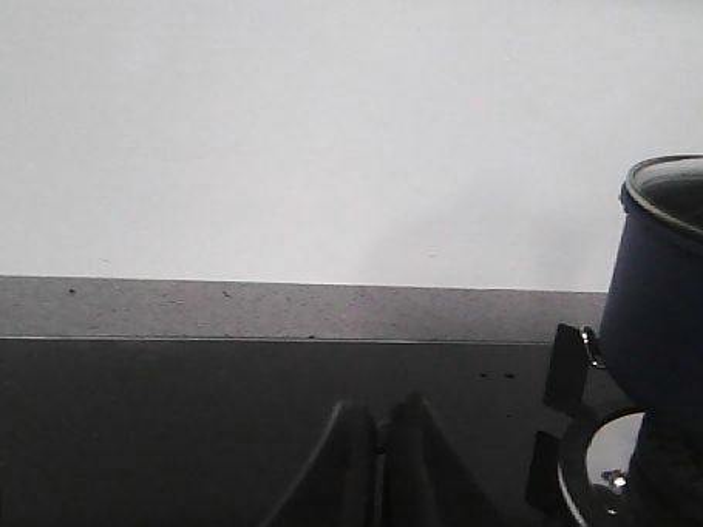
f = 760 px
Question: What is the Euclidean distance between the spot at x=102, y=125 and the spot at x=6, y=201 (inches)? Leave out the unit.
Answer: 3.2

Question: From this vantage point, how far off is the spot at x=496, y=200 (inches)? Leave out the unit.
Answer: 22.3

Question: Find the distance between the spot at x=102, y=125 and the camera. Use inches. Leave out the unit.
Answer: 19.7

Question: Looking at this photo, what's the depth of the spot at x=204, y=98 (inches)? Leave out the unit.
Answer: 19.8

